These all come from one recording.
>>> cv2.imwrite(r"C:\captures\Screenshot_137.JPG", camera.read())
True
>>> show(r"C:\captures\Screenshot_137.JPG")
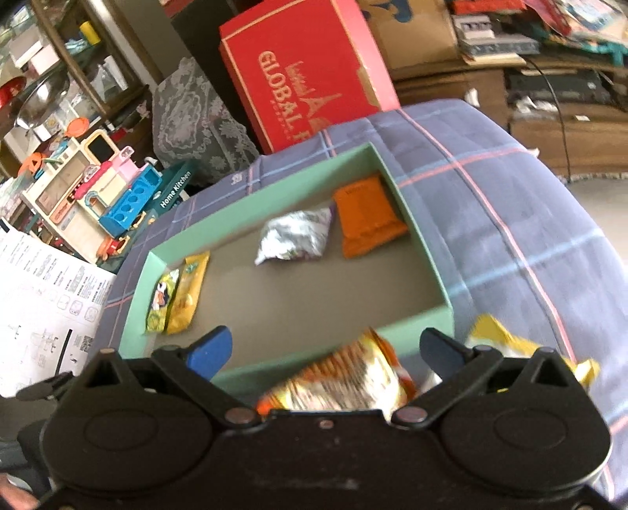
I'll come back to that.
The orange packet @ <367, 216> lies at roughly 306 mm from the camera.
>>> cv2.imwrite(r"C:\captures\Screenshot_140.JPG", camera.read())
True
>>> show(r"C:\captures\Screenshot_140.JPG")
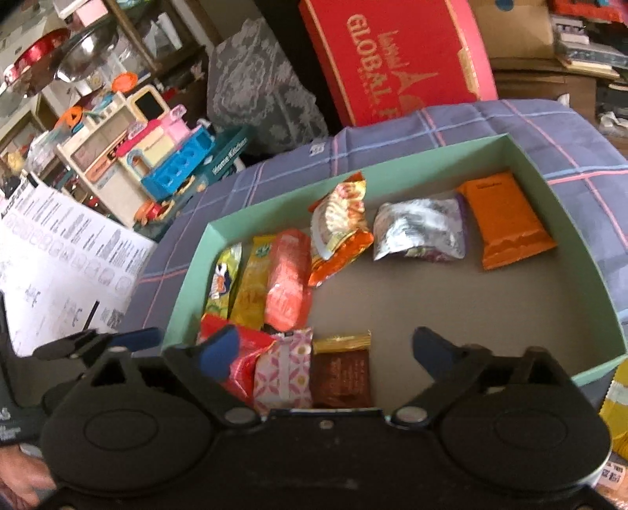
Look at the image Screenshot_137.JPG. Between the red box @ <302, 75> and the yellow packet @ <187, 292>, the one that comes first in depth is the yellow packet.
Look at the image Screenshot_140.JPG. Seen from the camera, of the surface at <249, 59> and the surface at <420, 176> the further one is the surface at <249, 59>.
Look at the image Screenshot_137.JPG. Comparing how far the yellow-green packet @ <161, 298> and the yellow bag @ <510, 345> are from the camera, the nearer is the yellow bag.
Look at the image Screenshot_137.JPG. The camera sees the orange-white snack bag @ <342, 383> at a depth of 171 mm.
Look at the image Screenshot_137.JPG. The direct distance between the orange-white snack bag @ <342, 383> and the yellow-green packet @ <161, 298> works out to 320 mm.
